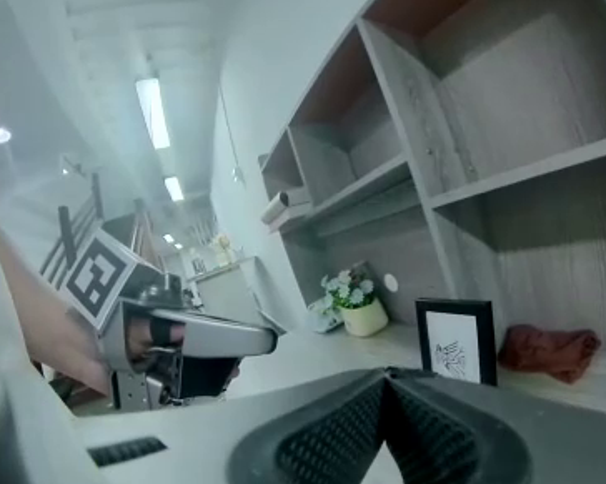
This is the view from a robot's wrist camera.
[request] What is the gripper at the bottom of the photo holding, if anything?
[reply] Nothing, its jaws are empty.
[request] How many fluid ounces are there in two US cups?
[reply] There are 16 US fluid ounces in two US cups.
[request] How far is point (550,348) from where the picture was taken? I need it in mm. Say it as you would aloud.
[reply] Two hundred thirteen millimetres
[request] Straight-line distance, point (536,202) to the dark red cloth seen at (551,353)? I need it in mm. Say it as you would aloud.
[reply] Two hundred sixteen millimetres
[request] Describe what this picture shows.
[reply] A tilted view from a gripper shows a desk with wooden shelves, a potted plant with pale flowers, a black picture frame and a crumpled reddish cloth, with a hand holding another device at the left.
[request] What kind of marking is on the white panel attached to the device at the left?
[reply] It has a black-and-white square marker pattern, like a fiducial tag.
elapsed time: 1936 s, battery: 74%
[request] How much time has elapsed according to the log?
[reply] The elapsed time is 1936 seconds.
